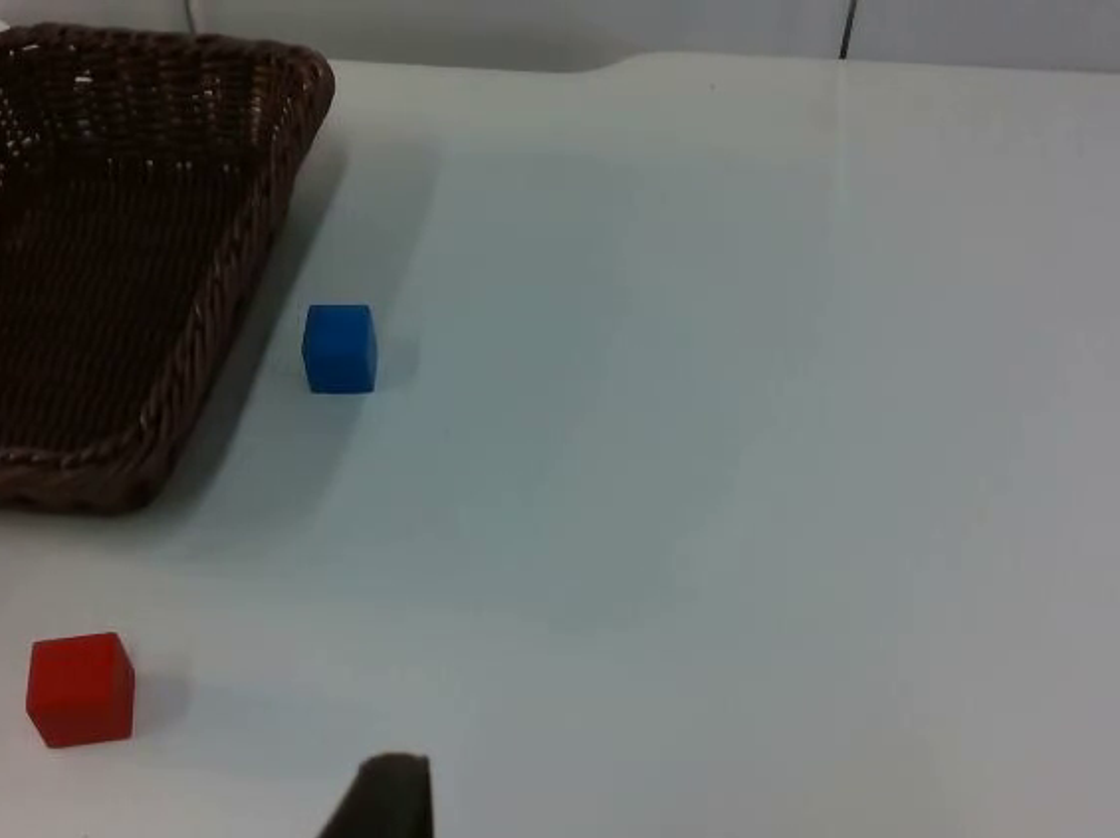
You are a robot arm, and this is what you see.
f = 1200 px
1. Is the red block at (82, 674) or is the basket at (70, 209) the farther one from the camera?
the basket
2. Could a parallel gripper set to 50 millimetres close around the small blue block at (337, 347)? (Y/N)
Y
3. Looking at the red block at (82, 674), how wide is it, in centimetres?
3.6 centimetres
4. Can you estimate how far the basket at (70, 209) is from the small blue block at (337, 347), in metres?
0.200 metres
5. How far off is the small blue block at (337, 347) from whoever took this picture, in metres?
0.527 metres
